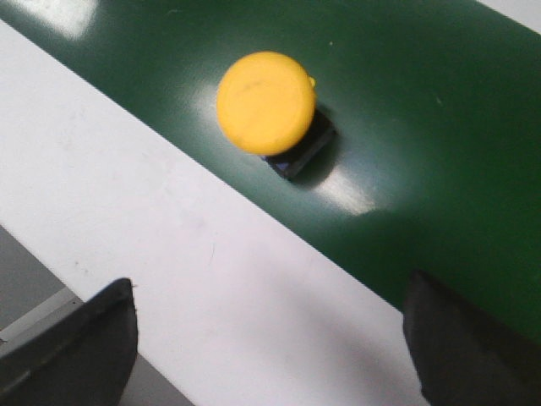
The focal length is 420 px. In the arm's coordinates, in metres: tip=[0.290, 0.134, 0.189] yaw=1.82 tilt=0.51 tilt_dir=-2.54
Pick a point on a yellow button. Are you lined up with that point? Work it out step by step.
Yellow button: at (265, 99)
Going straight down, the gripper lands at: (325, 268)
Error right in the image ≈ -0.007 m
Error up in the image ≈ 0.069 m
Image right, in the arm's axes = (cos(yaw), sin(yaw)) = (cos(1.82), sin(1.82)) = (-0.247, 0.969)
Image up, in the arm's axes = (-sin(yaw), cos(yaw)) = (-0.969, -0.247)
Move = error right × image right + error up × image up = -0.007 × (-0.247, 0.969) + 0.069 × (-0.969, -0.247) = (-0.065, -0.024) m
Target = tip + move = (0.290, 0.134) + (-0.065, -0.024) = (0.225, 0.110) m
Length of the move = √((-0.065)² + (-0.024)²) = 0.069 m
Lined up (within 0.02 m)? 0.069 ≥ 0.02, so no
